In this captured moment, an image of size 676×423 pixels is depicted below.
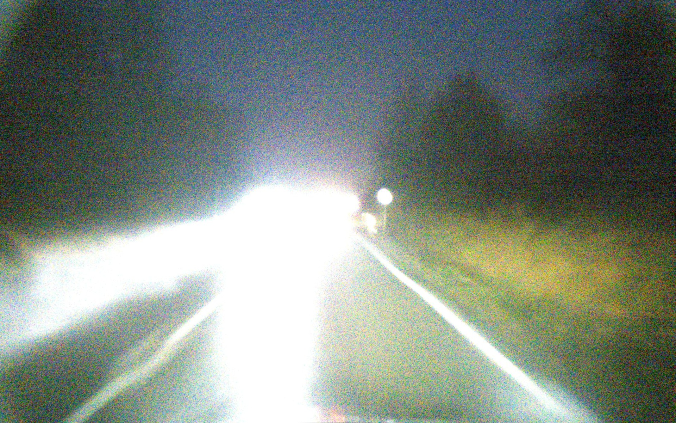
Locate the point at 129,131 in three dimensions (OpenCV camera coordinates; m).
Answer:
(-12.38, -4.21, 32.80)

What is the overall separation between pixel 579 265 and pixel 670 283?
112 inches

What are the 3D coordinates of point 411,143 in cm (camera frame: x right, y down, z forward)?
(424, -385, 3575)

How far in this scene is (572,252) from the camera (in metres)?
13.4

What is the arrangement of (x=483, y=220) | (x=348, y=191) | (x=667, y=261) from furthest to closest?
1. (x=348, y=191)
2. (x=483, y=220)
3. (x=667, y=261)

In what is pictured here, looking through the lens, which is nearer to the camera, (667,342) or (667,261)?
(667,342)

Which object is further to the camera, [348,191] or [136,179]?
[348,191]

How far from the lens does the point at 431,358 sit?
6.16m

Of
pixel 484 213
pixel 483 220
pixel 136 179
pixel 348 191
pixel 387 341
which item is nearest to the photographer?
pixel 387 341

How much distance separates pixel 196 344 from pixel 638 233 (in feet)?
30.9

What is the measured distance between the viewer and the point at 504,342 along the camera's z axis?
22.5ft

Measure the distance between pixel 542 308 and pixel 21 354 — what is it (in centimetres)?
760

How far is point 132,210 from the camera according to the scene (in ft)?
99.8

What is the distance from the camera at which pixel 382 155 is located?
3605cm

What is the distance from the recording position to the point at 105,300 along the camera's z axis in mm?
9334

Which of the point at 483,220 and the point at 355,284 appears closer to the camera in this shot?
the point at 355,284

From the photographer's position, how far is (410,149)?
117ft

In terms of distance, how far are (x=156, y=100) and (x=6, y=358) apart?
121 ft

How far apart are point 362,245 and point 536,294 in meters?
24.6

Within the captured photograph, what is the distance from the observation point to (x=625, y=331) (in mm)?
8184

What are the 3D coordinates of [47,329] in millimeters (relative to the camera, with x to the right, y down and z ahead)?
(-3725, 1457, 7161)

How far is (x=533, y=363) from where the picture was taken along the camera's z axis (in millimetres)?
5995

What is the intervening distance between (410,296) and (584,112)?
12.7m
